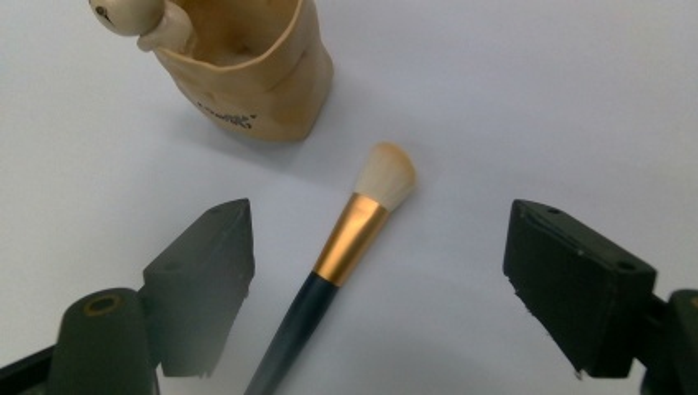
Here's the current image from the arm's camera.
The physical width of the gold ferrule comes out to 19 mm.
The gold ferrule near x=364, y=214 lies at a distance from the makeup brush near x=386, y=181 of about 20 mm.
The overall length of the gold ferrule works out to 46 mm.
